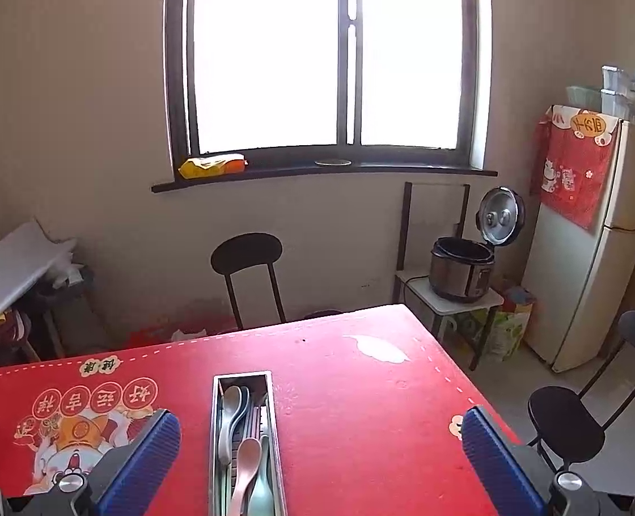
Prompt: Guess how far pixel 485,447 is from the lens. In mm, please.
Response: 89mm

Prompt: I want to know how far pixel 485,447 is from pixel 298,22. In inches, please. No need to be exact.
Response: 61in

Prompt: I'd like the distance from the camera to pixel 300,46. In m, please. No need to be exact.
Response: 1.27m

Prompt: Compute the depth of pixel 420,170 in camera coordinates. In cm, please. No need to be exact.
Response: 149cm

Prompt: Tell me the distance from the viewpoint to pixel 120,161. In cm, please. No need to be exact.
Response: 114cm

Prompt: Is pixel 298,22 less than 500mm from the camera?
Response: no

